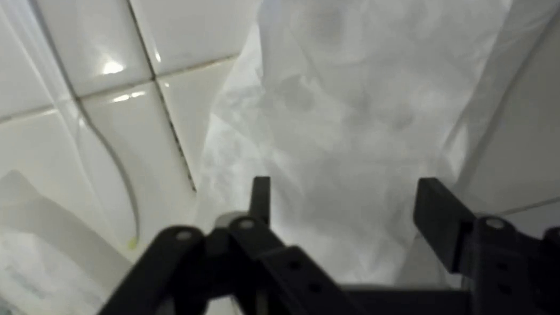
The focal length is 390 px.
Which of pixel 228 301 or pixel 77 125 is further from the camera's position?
pixel 228 301

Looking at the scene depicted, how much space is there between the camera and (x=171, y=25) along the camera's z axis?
167mm

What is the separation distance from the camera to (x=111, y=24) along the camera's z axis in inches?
6.50

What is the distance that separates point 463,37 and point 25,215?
21.2 cm

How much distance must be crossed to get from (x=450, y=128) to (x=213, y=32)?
0.365 feet

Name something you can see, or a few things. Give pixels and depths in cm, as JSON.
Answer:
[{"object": "napkin", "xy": [352, 102], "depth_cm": 17.1}]

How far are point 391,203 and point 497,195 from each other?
0.067 m

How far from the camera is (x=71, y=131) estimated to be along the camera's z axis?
0.577ft

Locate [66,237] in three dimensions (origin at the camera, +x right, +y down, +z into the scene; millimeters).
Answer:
(-102, 38, 186)

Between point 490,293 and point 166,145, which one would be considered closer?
point 490,293

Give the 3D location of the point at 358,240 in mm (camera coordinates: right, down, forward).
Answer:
(35, 37, 175)

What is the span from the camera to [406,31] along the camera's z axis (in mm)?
163

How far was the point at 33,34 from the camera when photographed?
6.45 inches

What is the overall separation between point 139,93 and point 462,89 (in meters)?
0.140

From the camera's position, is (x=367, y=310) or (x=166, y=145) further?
(x=166, y=145)

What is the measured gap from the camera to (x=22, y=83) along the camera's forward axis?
0.556 feet

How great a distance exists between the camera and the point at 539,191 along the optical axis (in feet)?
0.661

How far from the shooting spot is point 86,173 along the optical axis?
0.597ft
